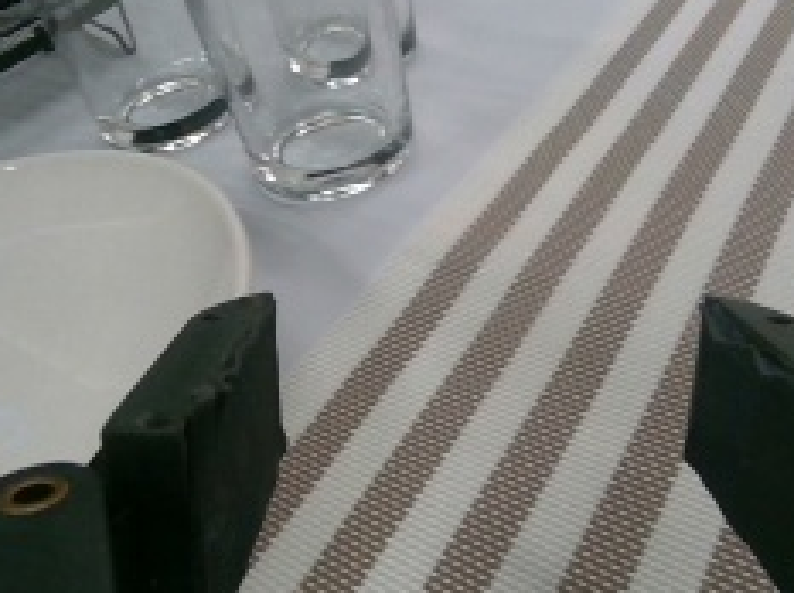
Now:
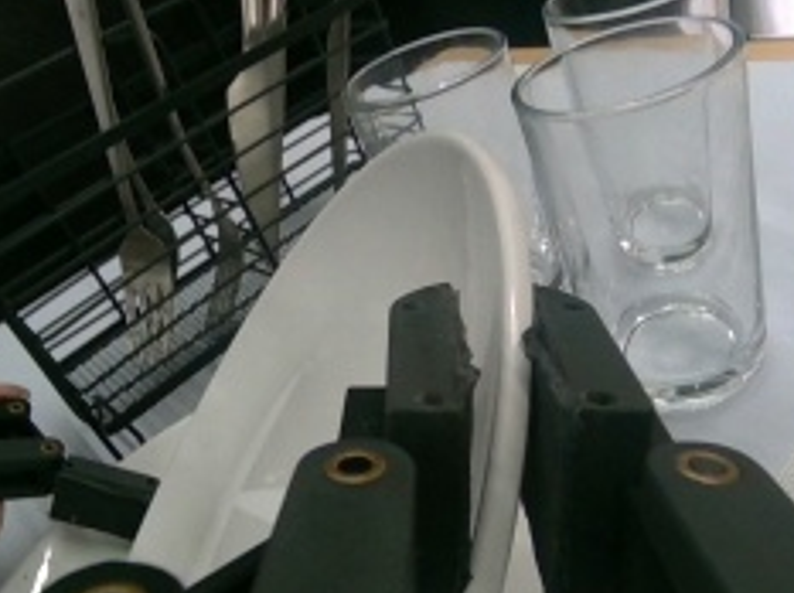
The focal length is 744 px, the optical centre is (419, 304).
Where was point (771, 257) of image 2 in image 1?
[435, 73]
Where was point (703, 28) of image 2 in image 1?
out of view
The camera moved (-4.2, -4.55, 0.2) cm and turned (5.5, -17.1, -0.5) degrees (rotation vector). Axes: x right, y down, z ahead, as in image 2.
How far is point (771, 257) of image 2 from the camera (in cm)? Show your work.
Match in image 1: (435, 73)
Lens distortion: small
With the camera's turn undone = (435, 73) rotated by (-5.5, 17.1, 0.5) degrees = (664, 141)
Parallax in y = 141 - 257 = -116 px
Pixels from centre = 141 - 304 = -163 px
Depth = (focal length * move down - pixels from centre * move ahead) / parallax = (744 * (-4.55) - (-163) * 0.2) / (-116) = (-3385.2 - (-32.6)) / (-116) = -3352.6 / (-116) = 28.9 cm
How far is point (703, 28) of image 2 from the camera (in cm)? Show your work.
Match in image 1: out of view, so can't triangulate
Depth by eye: about 21.4 cm
